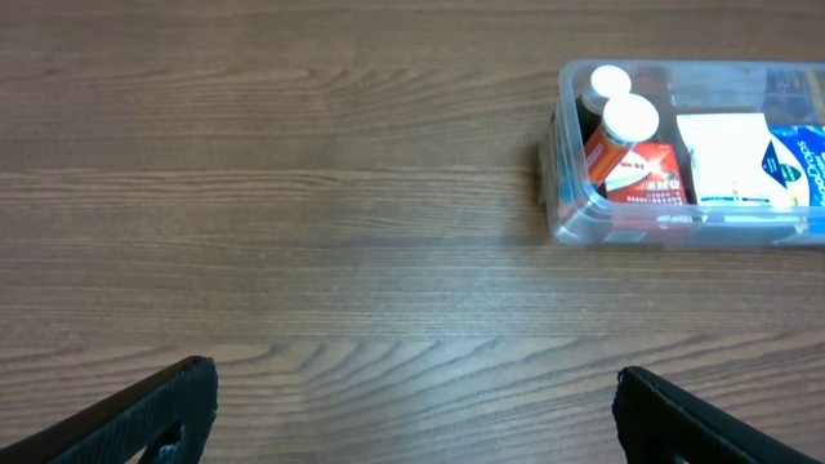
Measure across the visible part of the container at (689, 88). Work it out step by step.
Real span ~ 15.4 cm
Opposite edges: (681, 62), (681, 246)
Apparent span = 246 - 62 = 184 px
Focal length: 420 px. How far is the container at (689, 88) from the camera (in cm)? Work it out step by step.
Depth = focal length * real span / apparent span = 420 * 15.4 / 184 = 35.2 cm
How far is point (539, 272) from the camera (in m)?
0.367
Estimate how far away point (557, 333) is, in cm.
34.8
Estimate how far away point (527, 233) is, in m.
0.380
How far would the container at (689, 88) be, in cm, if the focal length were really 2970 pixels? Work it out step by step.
Depth = focal length * real span / apparent span = 2970 * 15.4 / 184 = 248.6 cm
